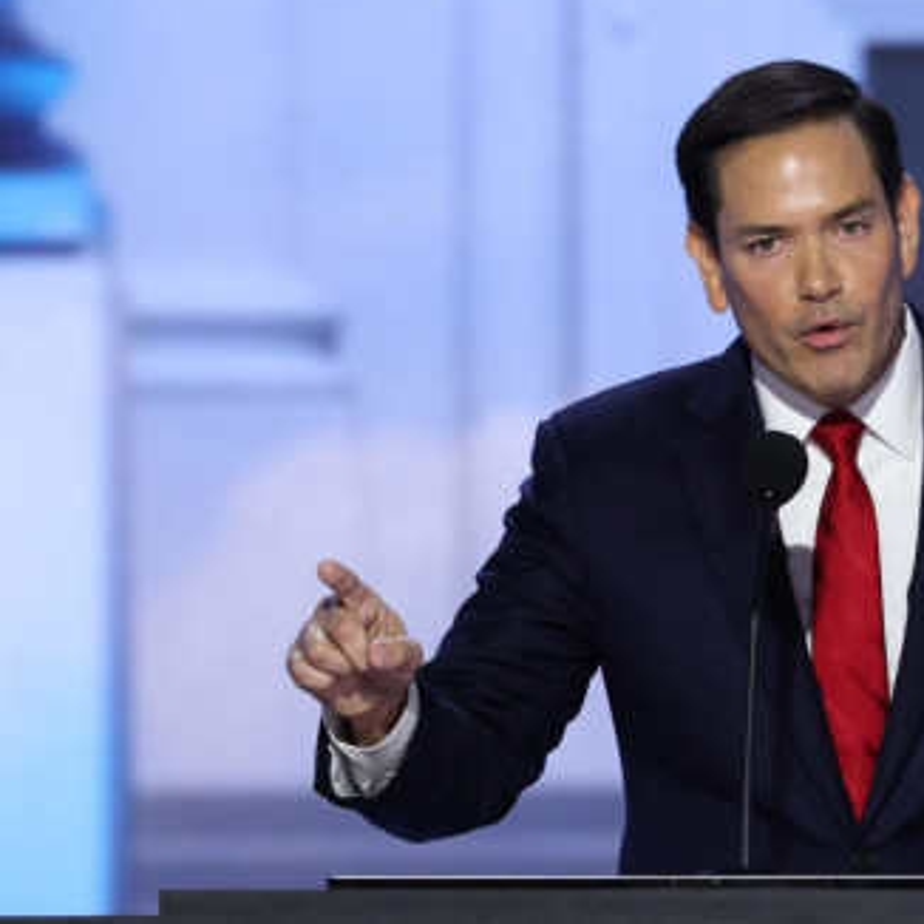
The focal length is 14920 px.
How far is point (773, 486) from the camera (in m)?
9.748
